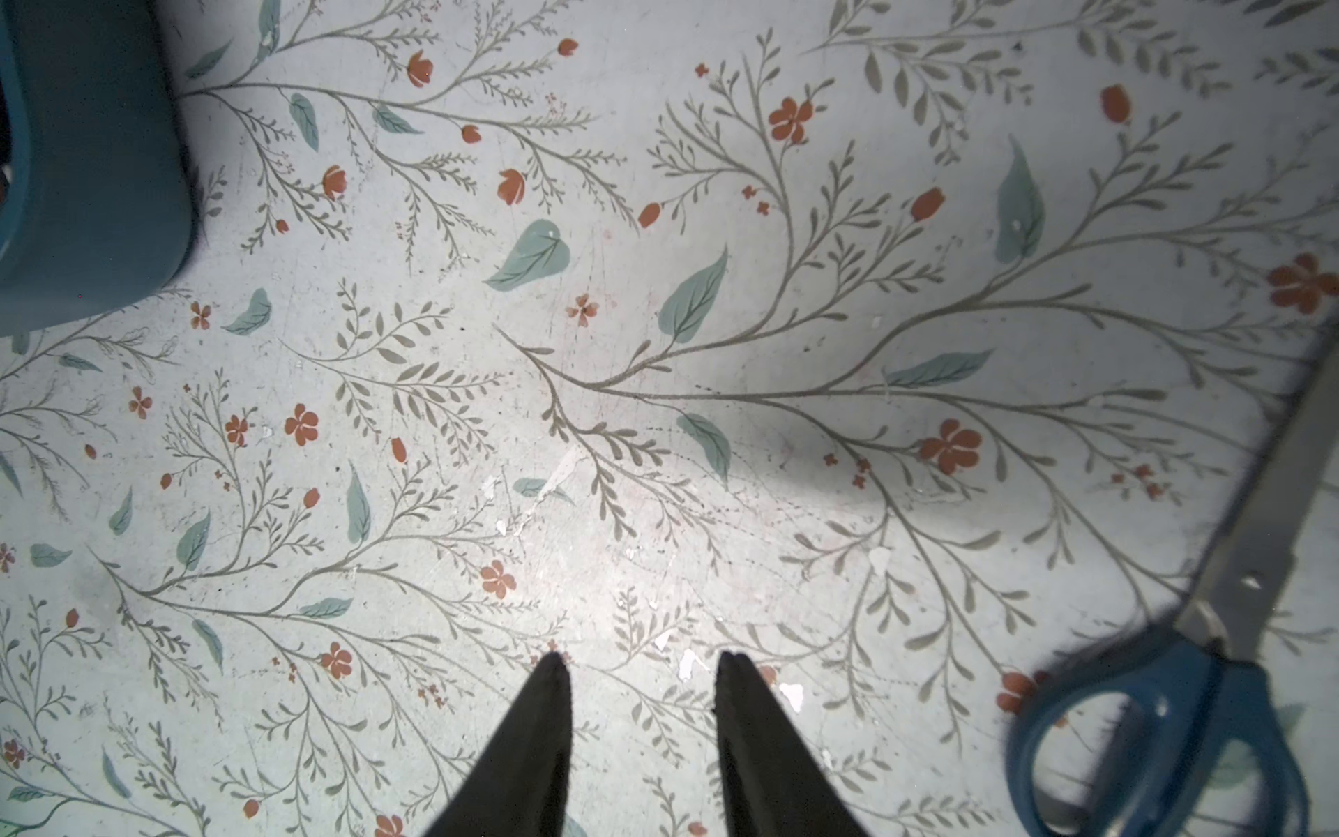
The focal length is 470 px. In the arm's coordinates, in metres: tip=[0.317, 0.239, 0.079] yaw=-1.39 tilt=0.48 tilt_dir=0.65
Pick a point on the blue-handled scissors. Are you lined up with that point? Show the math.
Blue-handled scissors: pixel (1192, 681)
Spot straight below the gripper: (698, 557)
Offset right in the image ≈ 0.135 m
Offset up in the image ≈ -0.018 m
Image right, in the arm's axes = (cos(yaw), sin(yaw)) = (cos(-1.39), sin(-1.39)) = (0.180, -0.984)
Image up, in the arm's axes = (-sin(yaw), cos(yaw)) = (0.984, 0.180)
Move = offset right · image right + offset up · image up = 0.135 · (0.180, -0.984) + (-0.018) · (0.984, 0.180) = (0.007, -0.136) m
New position = tip + move = (0.317, 0.239) + (0.007, -0.136) = (0.324, 0.103) m
Length of the move = √(0.007² + (-0.136)²) = 0.136 m
Lined up (within 0.02 m)? 0.136 ≥ 0.02, so no
